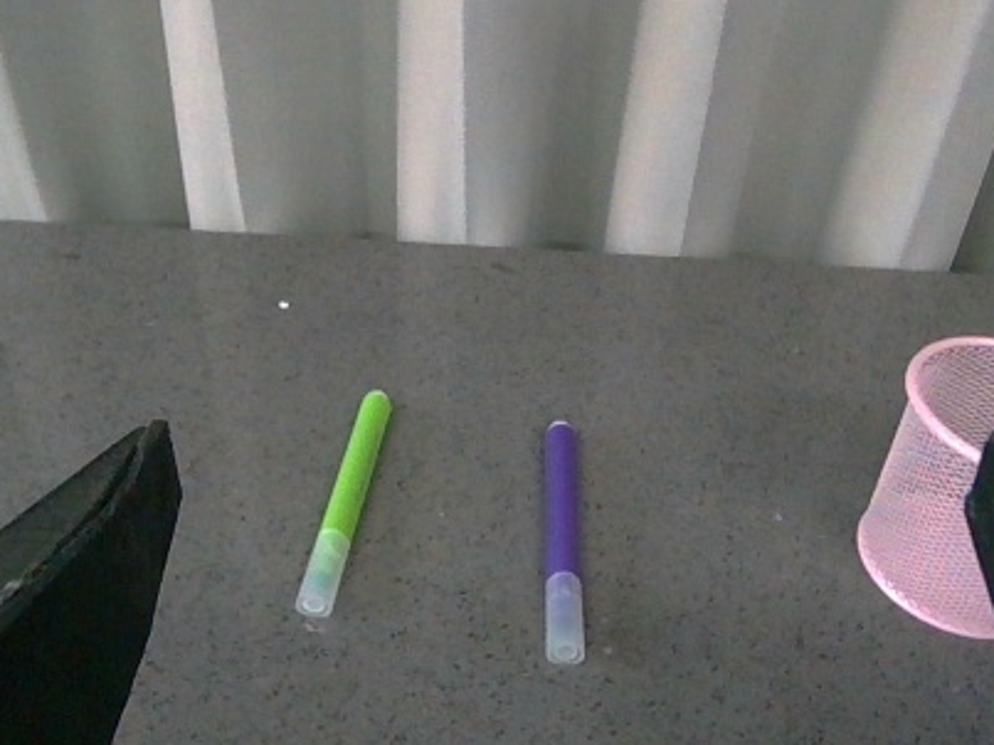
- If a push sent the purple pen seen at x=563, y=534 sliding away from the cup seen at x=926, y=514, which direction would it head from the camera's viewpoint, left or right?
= left
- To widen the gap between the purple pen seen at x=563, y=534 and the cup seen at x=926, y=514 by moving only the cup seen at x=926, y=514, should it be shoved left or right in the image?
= right
